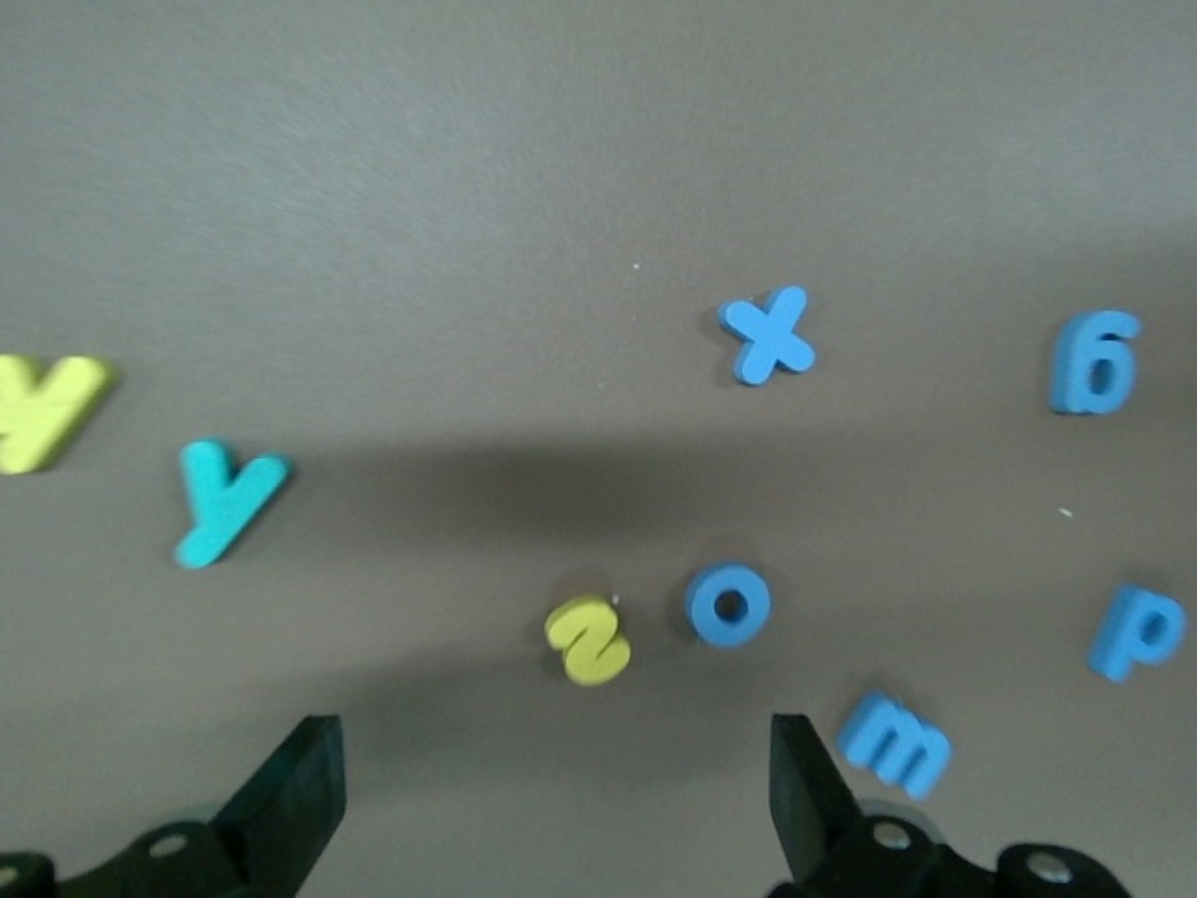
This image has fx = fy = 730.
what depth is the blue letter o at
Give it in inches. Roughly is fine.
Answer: 9 inches.
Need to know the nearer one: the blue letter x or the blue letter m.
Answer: The blue letter x.
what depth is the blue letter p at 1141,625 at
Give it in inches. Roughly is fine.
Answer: 10 inches.
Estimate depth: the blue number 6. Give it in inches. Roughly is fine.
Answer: 9 inches.
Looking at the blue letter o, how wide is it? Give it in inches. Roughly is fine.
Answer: 1 inch.
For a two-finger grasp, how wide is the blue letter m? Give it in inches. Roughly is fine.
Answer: 1 inch.
